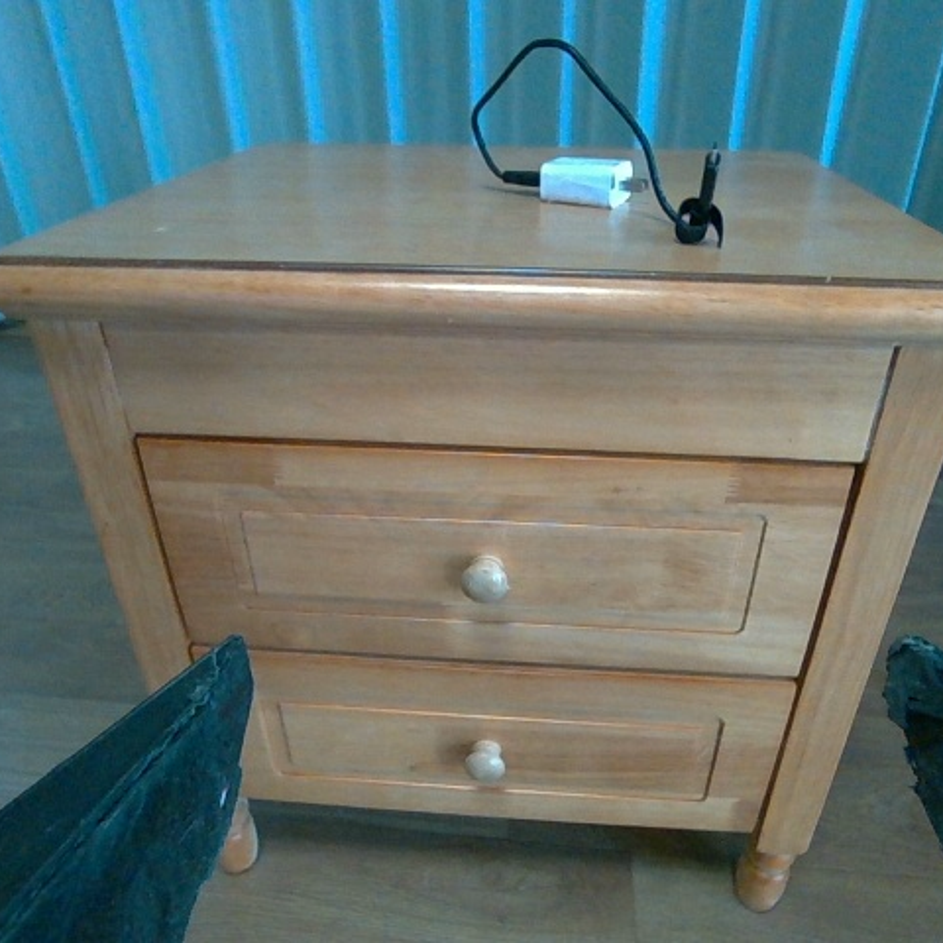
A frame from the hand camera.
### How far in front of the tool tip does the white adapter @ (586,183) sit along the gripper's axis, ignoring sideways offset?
40.3 centimetres.

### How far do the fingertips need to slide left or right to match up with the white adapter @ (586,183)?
Right by 4.4 centimetres.

